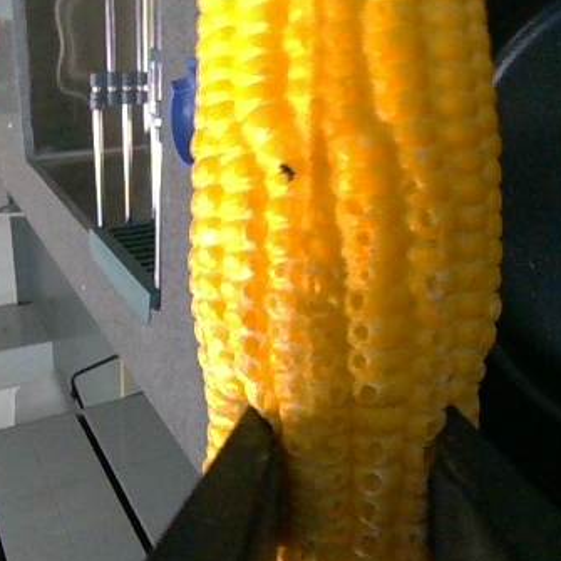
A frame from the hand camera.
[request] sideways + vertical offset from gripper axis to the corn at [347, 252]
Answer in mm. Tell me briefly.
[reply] About 1 millimeter right and 28 millimeters up.
